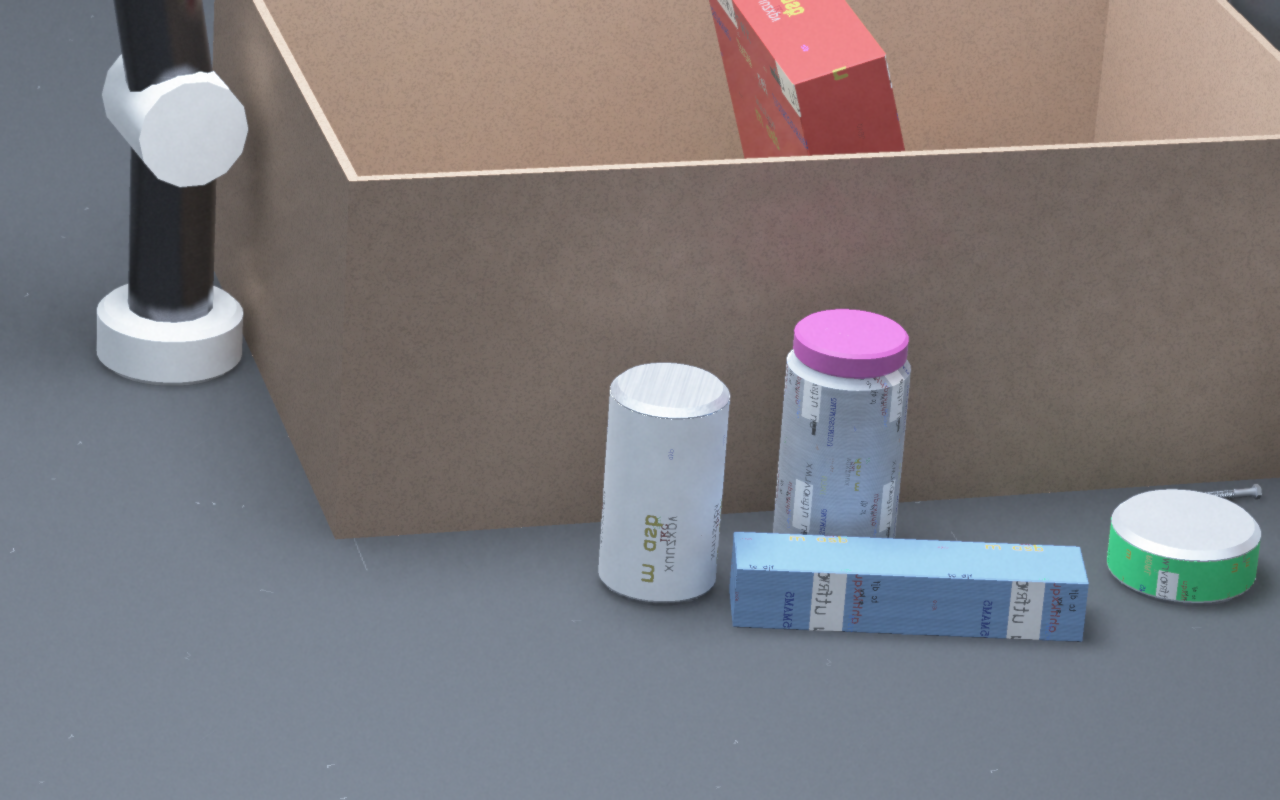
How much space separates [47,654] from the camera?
101.56 inches

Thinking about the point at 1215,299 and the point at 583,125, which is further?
the point at 583,125

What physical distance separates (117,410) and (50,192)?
1.089 ft

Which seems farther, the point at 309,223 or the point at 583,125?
the point at 583,125

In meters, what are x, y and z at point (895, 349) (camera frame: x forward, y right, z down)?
(2.661, 0.141, -0.028)

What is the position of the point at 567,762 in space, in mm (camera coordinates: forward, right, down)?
(2509, -38, 189)

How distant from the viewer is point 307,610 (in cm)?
264.3

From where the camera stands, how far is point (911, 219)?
8.960 ft

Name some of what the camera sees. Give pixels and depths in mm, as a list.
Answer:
- bolt [1239,493]: 2838 mm

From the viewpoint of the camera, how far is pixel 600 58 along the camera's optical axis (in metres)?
3.075

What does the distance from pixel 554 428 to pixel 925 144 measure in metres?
0.528

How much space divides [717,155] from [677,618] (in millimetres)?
544

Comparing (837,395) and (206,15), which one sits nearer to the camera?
(837,395)

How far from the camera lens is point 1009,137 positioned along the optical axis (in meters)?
3.177

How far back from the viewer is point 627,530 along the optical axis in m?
2.656

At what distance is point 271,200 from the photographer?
285.0 centimetres

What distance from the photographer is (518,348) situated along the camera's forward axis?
2701 millimetres

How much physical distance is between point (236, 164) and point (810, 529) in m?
0.481
